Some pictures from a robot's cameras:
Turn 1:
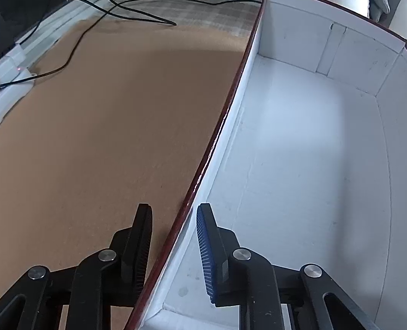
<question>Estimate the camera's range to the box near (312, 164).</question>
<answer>20.1 cm</answer>
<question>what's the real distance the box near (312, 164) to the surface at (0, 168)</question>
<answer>32.1 cm</answer>
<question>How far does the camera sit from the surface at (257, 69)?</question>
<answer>26.0 cm</answer>
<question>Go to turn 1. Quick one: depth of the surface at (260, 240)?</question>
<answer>16.8 cm</answer>
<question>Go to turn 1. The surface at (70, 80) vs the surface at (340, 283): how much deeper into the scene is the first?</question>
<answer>10.1 cm</answer>
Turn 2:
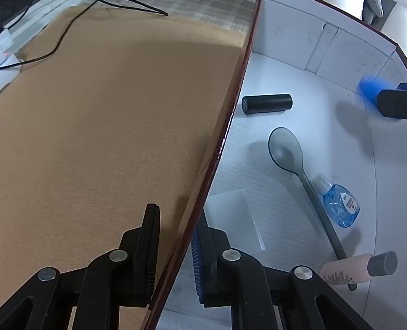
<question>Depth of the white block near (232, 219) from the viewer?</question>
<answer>15.3 cm</answer>
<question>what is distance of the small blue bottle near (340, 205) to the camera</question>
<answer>17.6 cm</answer>
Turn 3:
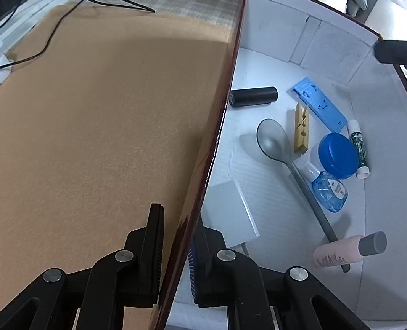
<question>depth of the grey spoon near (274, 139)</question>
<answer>20.9 cm</answer>
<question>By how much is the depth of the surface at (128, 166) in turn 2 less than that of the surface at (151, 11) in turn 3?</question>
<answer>11.5 cm</answer>
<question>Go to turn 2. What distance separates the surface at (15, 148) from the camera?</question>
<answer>17.4 cm</answer>
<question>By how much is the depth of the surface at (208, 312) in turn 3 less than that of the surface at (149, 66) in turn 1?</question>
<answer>11.3 cm</answer>
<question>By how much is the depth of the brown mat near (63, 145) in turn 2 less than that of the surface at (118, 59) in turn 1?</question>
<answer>8.5 cm</answer>
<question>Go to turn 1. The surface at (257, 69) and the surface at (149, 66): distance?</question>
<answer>13.2 cm</answer>
